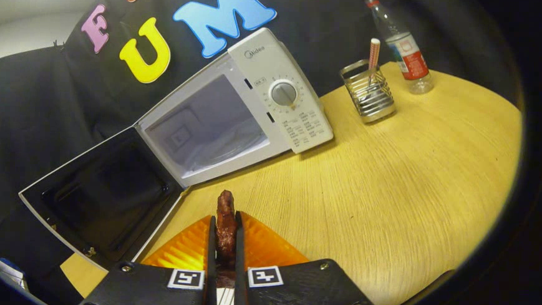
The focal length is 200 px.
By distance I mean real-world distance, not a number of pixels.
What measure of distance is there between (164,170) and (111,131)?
0.823 metres

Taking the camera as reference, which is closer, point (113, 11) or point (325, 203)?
point (325, 203)

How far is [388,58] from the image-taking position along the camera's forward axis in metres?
0.574

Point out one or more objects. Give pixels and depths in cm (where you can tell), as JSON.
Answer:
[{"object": "white microwave", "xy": [279, 89], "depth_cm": 30.1}, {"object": "striped straw", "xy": [373, 55], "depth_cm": 25.3}, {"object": "plastic bottle", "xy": [403, 52]}, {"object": "wooden table", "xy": [413, 195]}, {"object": "wire holder", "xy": [369, 92]}]

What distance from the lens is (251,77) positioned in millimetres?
295

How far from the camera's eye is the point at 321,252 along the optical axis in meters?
0.175

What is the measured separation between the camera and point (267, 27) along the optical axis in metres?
0.598

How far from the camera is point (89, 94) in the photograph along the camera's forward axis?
0.820m

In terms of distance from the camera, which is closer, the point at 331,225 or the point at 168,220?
the point at 331,225

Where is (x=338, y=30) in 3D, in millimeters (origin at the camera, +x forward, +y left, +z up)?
(567, -265, 465)

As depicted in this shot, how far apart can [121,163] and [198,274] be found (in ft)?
1.278

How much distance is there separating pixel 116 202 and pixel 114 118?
2.917 ft

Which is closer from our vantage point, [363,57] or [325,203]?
[325,203]

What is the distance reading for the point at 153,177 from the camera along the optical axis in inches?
16.38

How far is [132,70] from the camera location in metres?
0.750

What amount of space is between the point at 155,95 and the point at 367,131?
880 millimetres

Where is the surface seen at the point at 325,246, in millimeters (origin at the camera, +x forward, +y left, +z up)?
(180, -59, -106)

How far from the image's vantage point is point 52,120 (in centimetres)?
63.5
